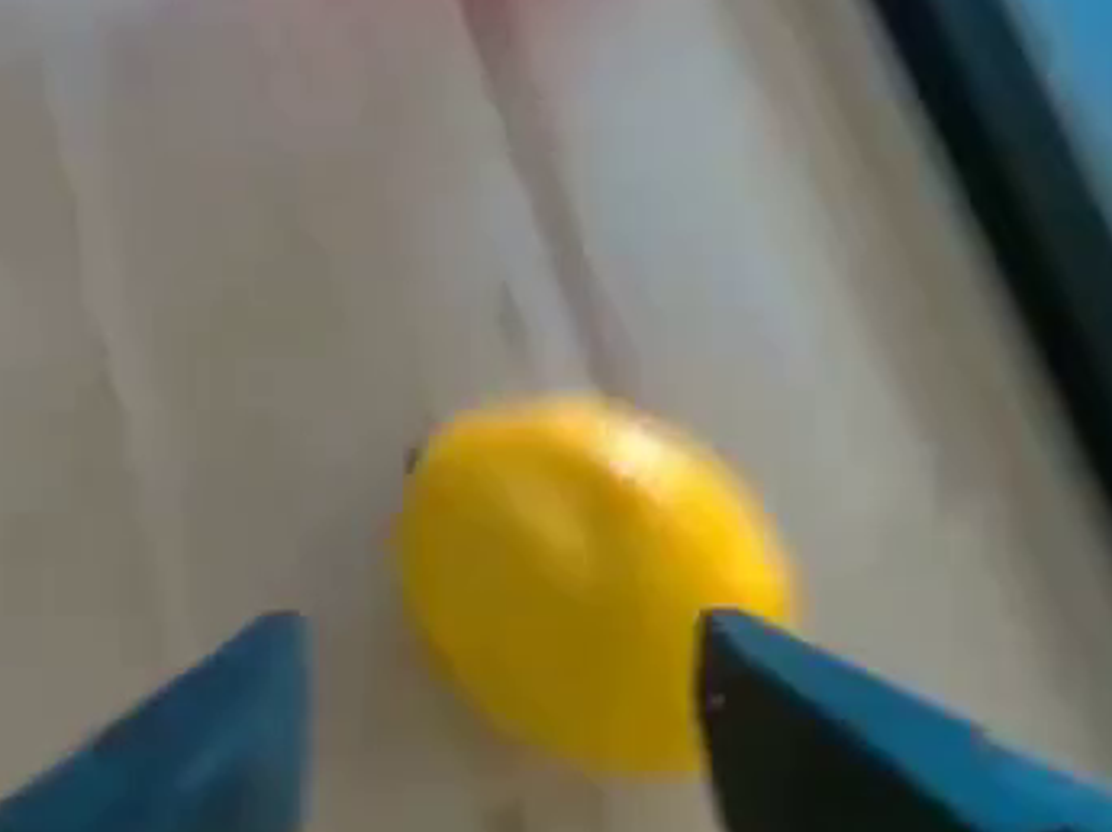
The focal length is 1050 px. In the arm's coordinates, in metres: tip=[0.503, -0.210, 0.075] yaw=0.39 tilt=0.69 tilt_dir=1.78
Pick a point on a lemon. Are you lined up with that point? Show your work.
Lemon: at (594, 578)
Spot straight below the gripper: (420, 720)
Gap right in the image ~ 0.020 m
Gap up in the image ~ 0.018 m
Image right, in the arm's axes = (cos(yaw), sin(yaw)) = (cos(0.39), sin(0.39)) = (0.925, 0.380)
Image up, in the arm's axes = (-sin(yaw), cos(yaw)) = (-0.380, 0.925)
Move = gap right * image right + gap up * image up = 0.020 * (0.925, 0.380) + 0.018 * (-0.380, 0.925) = (0.012, 0.024) m
New position = tip + move = (0.503, -0.210) + (0.012, 0.024) = (0.515, -0.186) m
Distance to move = sqrt(0.012**2 + 0.024**2) = 0.027 m
Lined up (within 0.02 m)? 0.027 >= 0.02, so no
